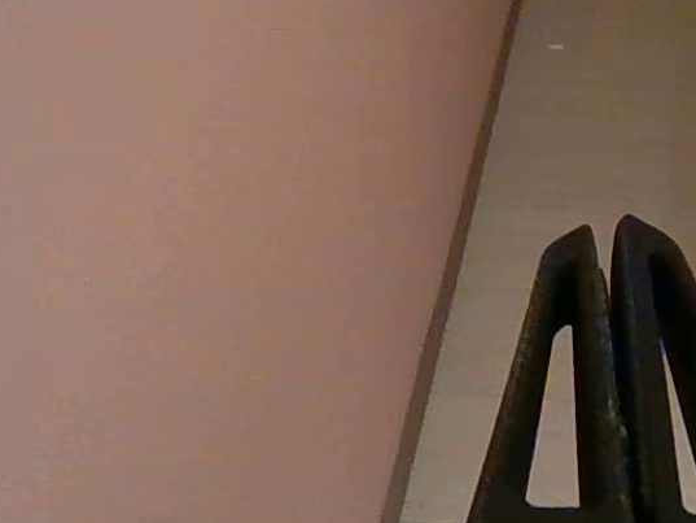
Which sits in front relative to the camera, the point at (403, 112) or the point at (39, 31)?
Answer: That's the point at (39, 31).
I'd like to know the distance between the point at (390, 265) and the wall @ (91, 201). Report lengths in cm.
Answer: Around 54.1 centimeters, point to point.
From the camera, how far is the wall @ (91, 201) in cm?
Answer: 43.8 centimeters or so.
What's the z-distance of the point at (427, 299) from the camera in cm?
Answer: Roughly 111.5 centimeters from the viewpoint.
